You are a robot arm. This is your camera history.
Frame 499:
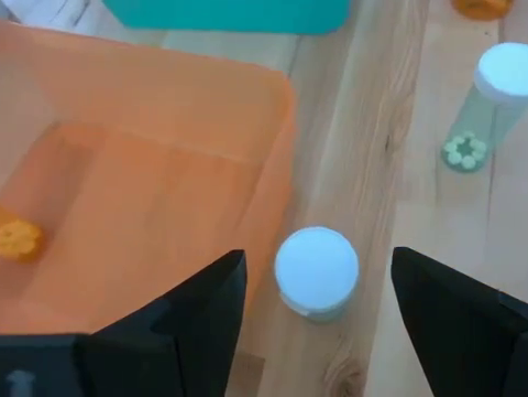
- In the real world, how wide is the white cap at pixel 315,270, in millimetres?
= 26
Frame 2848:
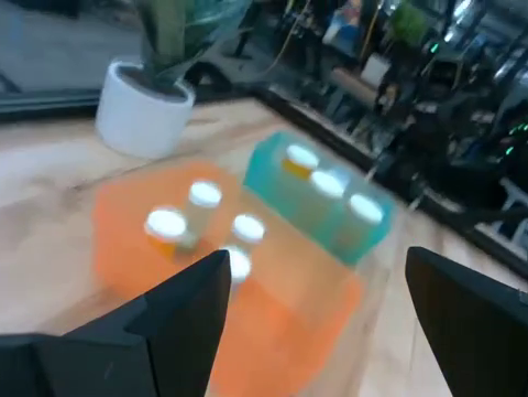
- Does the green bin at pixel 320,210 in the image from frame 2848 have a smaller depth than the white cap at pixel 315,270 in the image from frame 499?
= No.
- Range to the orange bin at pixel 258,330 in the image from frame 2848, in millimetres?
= 294
